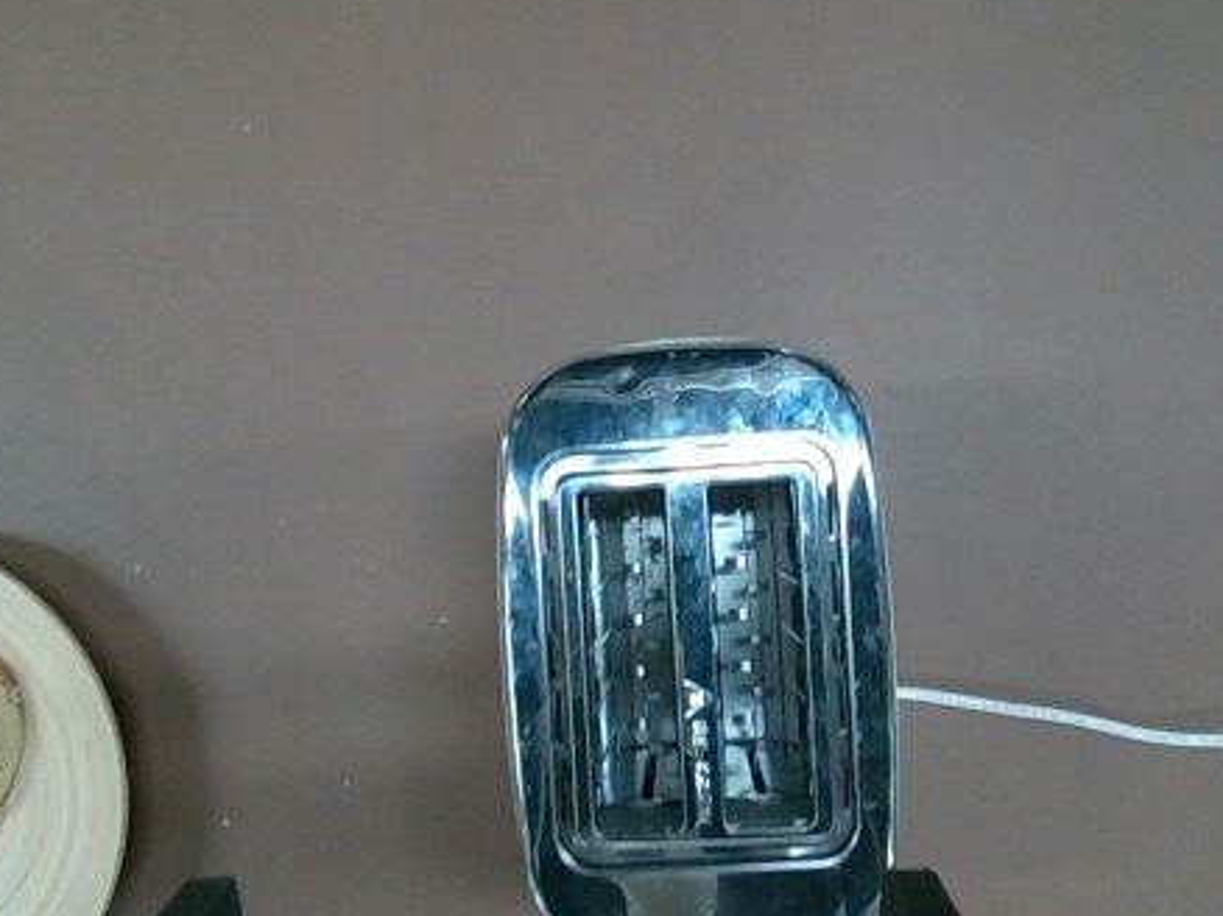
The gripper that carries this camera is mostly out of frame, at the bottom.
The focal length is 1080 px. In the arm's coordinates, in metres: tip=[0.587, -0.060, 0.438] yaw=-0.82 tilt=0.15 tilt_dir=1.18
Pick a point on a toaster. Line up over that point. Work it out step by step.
Toaster: pixel (699, 646)
Spot straight below the gripper: (648, 658)
Error right in the picture ≈ 0.022 m
Error up in the picture ≈ 0.007 m
Picture right, in the arm's axes = (cos(yaw), sin(yaw)) = (cos(-0.82), sin(-0.82)) = (0.682, -0.731)
Picture up, in the arm's axes = (-sin(yaw), cos(yaw)) = (0.731, 0.682)
Move = error right × picture right + error up × picture up = 0.022 × (0.682, -0.731) + 0.007 × (0.731, 0.682) = (0.020, -0.011) m
New position = tip + move = (0.587, -0.060) + (0.020, -0.011) = (0.607, -0.071) m
Length of the move = √(0.020² + (-0.011)²) = 0.023 m
Lined up already (within 0.02 m)? 0.023 ≥ 0.02, so no
